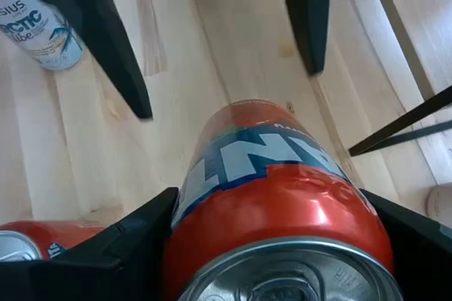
Q1. Which horizontal and vertical shift centers the end effector on the red soda can at pixel (20, 240)?
A1. 157 mm to the left and 60 mm down in the gripper frame.

Q2. Does the TCP fall short of the red soda can at pixel (20, 240) after 33 mm along its heading? (yes/no)
A2. Yes.

